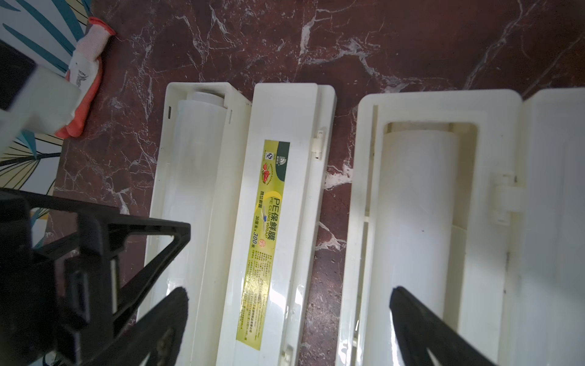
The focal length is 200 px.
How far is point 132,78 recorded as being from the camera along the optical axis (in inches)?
13.89

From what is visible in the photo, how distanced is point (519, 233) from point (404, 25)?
0.202 m

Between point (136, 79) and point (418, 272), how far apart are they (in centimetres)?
46.2

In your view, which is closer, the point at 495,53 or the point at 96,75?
the point at 495,53

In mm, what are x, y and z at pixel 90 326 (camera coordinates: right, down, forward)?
(-96, 66, 99)

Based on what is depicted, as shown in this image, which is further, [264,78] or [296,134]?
[264,78]

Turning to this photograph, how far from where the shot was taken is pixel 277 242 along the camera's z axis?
21.8 centimetres

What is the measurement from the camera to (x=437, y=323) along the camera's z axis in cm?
7.0

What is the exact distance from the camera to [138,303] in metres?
0.127

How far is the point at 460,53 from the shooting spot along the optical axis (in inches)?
7.70

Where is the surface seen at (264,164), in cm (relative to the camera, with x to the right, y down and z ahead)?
(-2.6, -1.6, 22.5)

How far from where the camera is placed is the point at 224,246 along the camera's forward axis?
0.238 m

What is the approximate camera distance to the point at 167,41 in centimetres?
32.8

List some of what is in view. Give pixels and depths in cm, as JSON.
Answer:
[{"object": "roll", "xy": [418, 206], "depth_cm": 14.4}]

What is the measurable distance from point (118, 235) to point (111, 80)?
400 mm

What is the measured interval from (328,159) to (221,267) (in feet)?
0.552

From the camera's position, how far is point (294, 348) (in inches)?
8.73

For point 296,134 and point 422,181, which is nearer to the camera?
point 422,181
